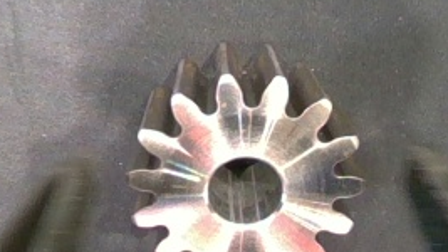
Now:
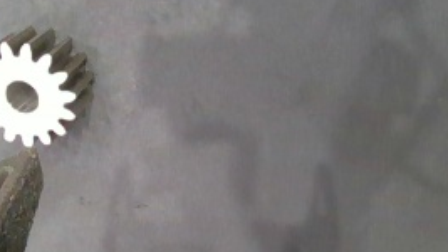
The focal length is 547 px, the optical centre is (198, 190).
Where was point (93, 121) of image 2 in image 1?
hidden
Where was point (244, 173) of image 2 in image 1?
out of view
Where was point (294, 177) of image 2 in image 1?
out of view
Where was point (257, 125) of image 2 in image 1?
out of view
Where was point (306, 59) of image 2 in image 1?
out of view
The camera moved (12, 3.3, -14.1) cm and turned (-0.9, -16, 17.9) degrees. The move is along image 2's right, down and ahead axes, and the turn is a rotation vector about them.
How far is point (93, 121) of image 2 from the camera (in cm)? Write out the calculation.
Same point in image 1: hidden, so can't triangulate
Depth by eye: about 28.2 cm
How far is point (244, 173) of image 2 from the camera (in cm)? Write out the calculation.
Same point in image 1: out of view, so can't triangulate
Depth by eye: about 28.7 cm
